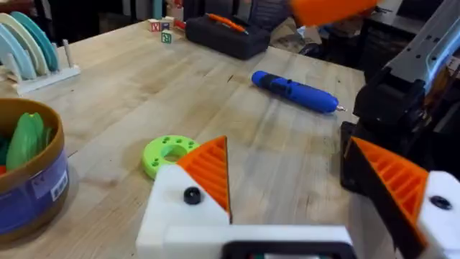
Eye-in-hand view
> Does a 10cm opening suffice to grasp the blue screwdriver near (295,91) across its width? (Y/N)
Y
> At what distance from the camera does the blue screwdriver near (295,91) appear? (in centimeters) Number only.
59.2
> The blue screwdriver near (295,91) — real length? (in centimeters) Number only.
23.0
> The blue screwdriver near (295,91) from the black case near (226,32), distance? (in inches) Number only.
12.0
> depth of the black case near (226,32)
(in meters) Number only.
0.765
